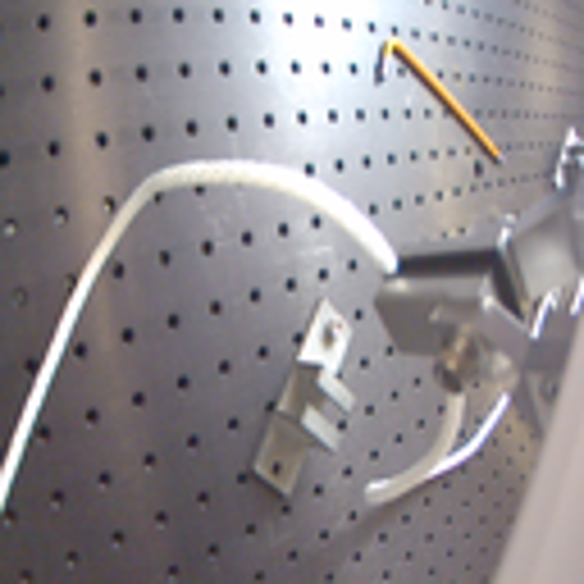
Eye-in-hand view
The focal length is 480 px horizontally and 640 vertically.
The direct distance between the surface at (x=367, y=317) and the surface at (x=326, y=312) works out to 39 mm.
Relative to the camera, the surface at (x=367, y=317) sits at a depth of 322 mm.
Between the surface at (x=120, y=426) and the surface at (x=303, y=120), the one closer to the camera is the surface at (x=120, y=426).
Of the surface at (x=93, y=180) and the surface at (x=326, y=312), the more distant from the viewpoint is the surface at (x=326, y=312).
